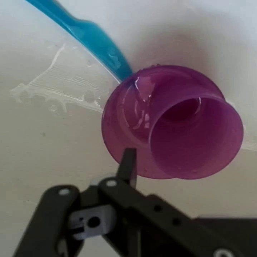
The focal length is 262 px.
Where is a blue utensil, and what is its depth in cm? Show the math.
Location: (94, 38)
Opposite edges: (76, 39), (91, 21)
Size in pixels = sqrt((91 - 76)**2 + (39 - 21)**2) = 23 px
True size ~ 2.2 cm
Depth = focal length * true size / size in pixels = 262 * 2.2 / 23 = 25.1 cm
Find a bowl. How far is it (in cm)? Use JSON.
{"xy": [118, 136], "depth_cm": 27.5}
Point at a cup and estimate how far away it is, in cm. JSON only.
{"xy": [196, 142], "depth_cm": 26.9}
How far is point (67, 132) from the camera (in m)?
0.297
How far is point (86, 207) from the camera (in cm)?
11.0
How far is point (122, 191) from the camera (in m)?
0.109
